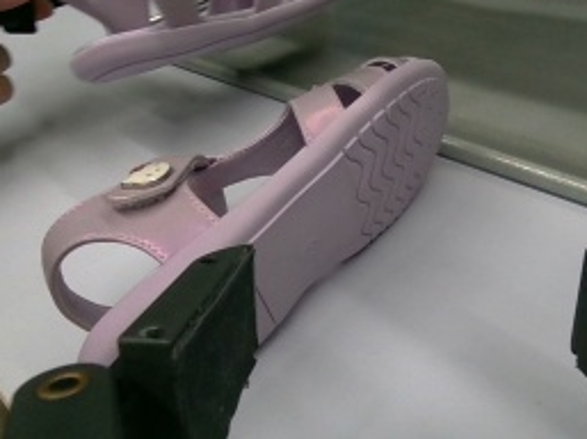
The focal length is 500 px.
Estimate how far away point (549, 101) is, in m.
0.279
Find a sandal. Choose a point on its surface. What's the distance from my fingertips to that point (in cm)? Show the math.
Where the fingertips would meet: pixel (406, 269), depth ~ 11.2 cm
Sandal: pixel (348, 147), depth ~ 16.3 cm
Ahead = object depth - fingertip depth = 16.3 - 11.2 = 5.1 cm
Right of the fingertips ~ -1.5 cm
Down from the fingertips ~ -3.7 cm
Distance = sqrt(ahead**2 + right**2 + down**2) = sqrt(5.1**2 + (-1.5)**2 + (-3.7)**2) = 6.5 cm
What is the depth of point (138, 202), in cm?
15.1
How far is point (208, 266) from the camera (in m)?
0.088
